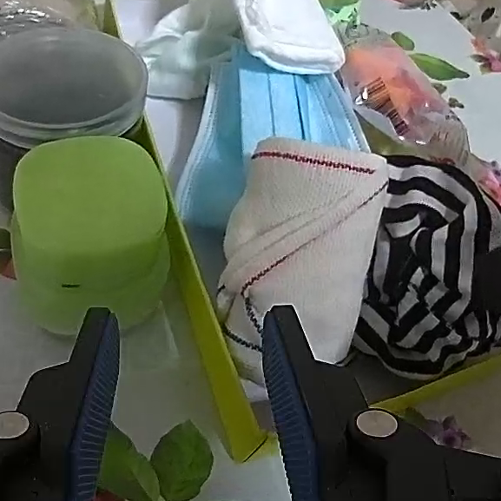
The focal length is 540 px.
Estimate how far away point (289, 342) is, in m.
0.104
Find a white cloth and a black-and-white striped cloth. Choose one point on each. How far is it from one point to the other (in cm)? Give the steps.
White cloth: at (300, 235), depth ~ 15.1 cm
Black-and-white striped cloth: at (421, 321), depth ~ 16.8 cm
Difference across the image ~ 5.8 cm
Depth difference = 16.8 - 15.1 = 1.7 cm
Straight-line distance = sqrt(difference across the image**2 + depth difference**2) = sqrt(5.8**2 + 1.7**2) = 6.0 cm
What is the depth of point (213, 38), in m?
0.254
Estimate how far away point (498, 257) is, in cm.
12.1
